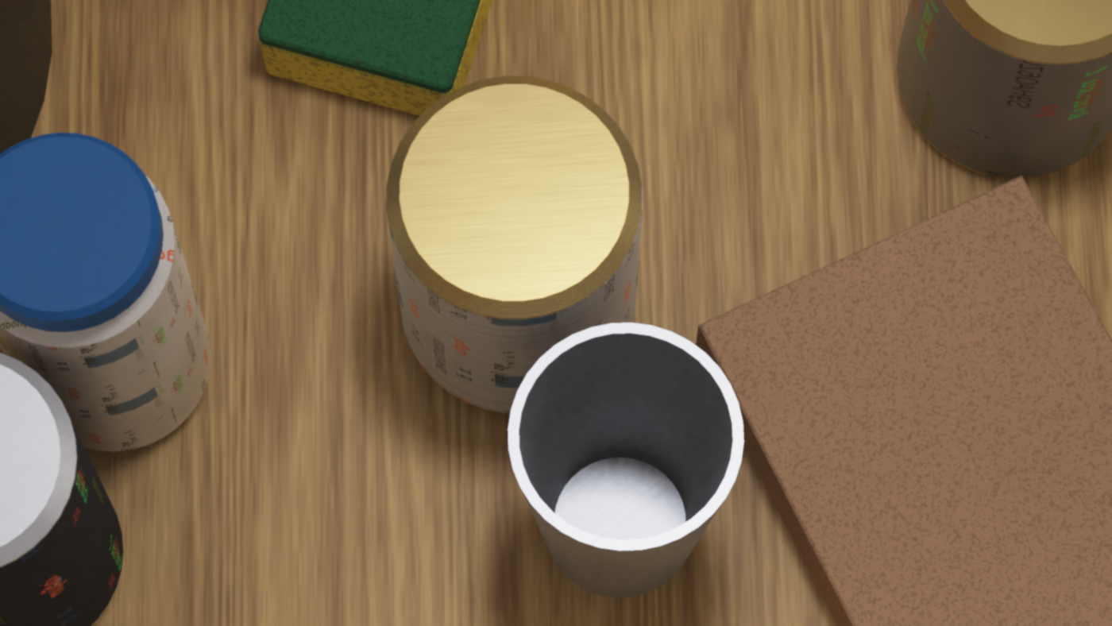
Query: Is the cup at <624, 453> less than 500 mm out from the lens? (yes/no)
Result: No
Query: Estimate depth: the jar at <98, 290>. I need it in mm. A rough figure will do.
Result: The jar at <98, 290> sits about 1002 mm away.
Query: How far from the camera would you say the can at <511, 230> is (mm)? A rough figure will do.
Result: 1039 mm from the camera.
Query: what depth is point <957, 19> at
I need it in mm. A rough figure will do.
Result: It's about 1062 mm away.
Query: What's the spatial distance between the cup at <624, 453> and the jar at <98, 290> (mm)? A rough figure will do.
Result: Just about 198 mm.
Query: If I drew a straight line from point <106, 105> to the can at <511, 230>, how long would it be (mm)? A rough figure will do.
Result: Approximately 189 mm.
